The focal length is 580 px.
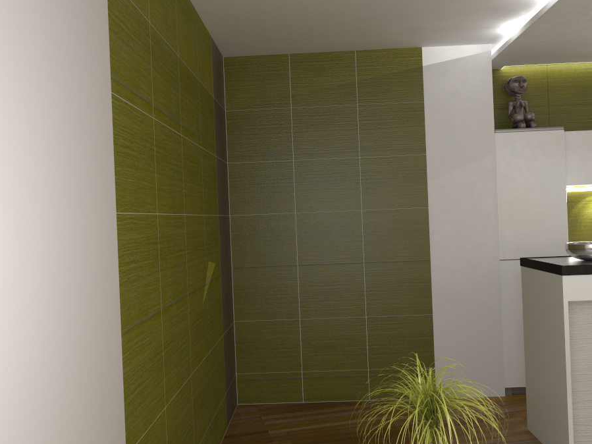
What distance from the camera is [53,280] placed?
4.96ft

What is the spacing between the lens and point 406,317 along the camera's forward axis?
4.58m

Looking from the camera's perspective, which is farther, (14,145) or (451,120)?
(451,120)

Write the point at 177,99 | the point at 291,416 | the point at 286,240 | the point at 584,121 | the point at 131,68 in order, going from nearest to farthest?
the point at 131,68
the point at 177,99
the point at 291,416
the point at 286,240
the point at 584,121

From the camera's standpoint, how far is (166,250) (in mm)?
2658

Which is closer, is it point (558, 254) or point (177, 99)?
point (177, 99)

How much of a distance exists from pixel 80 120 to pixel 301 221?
2964 millimetres

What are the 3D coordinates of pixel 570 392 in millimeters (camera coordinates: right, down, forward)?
(1511, 940, 3214)

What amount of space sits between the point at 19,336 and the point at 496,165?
156 inches

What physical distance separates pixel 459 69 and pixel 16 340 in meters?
4.03

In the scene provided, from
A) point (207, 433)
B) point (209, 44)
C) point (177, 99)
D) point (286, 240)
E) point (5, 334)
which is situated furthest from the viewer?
point (286, 240)

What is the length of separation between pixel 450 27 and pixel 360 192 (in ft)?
4.48

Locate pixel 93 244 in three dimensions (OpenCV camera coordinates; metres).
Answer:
(-0.62, 0.07, 1.80)

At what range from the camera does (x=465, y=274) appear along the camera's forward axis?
15.0 ft

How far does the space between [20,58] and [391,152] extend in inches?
137

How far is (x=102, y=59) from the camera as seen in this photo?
1932 millimetres

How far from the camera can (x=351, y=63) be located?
4580 mm

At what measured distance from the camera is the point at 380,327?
4586 millimetres

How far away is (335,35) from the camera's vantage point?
4173mm

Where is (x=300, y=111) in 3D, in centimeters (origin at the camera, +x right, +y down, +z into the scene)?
(4, -87, 460)

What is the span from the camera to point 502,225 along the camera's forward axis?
4.55 metres

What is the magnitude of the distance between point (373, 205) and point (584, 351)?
1821mm

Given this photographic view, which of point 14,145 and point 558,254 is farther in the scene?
point 558,254
